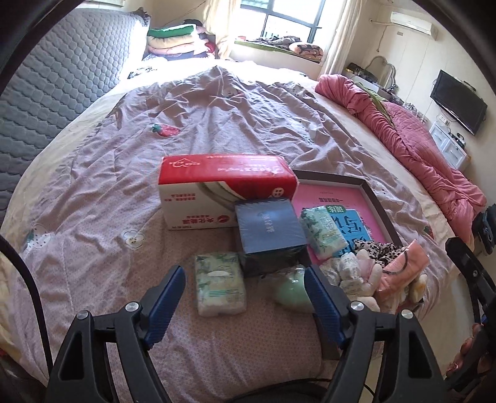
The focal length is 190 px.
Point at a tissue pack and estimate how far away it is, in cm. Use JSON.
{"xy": [220, 284], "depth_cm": 20.0}
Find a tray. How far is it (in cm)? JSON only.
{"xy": [383, 214], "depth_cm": 32.5}
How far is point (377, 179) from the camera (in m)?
0.452
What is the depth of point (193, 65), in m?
0.956
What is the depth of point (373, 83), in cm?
186.3
